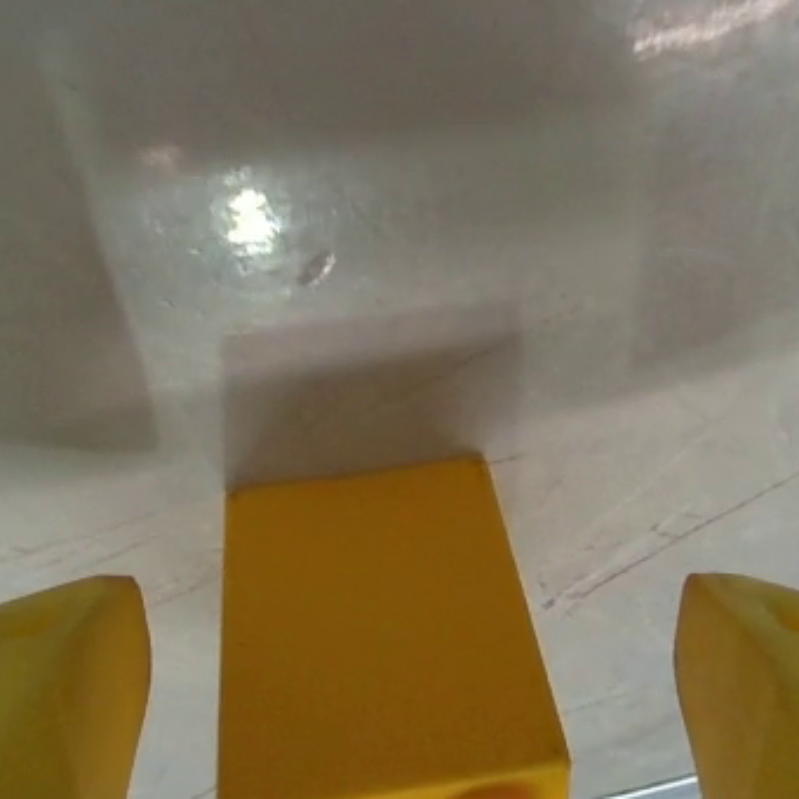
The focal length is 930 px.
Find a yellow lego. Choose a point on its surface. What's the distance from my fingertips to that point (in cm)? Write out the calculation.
Where the fingertips would meet: pixel (410, 624), depth: about 9.3 cm
Yellow lego: pixel (386, 708), depth: about 8.5 cm
Forward = object depth - fingertip depth = 8.5 - 9.3 = -0.8 cm
Right of the fingertips: about -0.2 cm
Down from the fingertips: about 0.5 cm
Total distance = sqrt(forward^2 + right^2 + down^2) = sqrt((-0.8)^2 + (-0.2)^2 + 0.5^2) = 1.0 cm
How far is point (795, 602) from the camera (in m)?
0.081
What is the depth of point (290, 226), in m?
0.090
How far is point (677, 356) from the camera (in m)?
0.107
